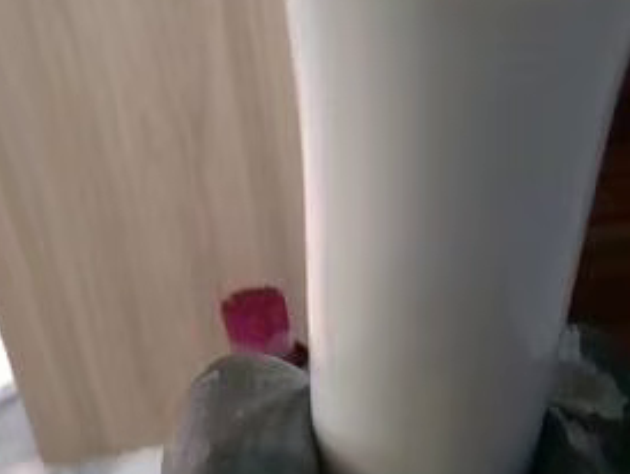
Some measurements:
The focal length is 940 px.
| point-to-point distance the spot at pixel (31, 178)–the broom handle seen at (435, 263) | 1.21 meters |
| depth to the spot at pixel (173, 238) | 1.27 meters |
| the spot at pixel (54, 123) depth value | 1.19 meters |
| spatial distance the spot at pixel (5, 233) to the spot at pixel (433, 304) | 1.25 meters |
